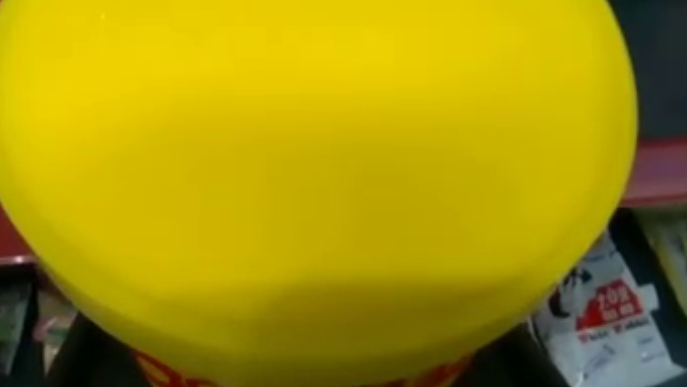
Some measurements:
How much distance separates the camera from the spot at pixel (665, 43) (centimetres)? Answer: 47.9 cm from the camera.
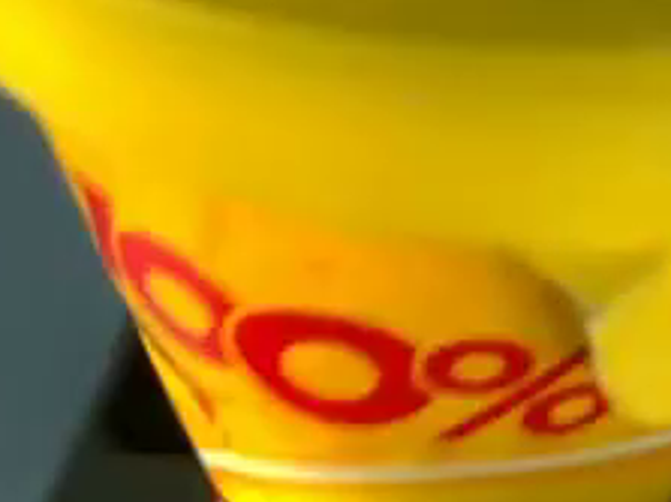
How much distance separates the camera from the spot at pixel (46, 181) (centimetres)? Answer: 29.3 cm from the camera.
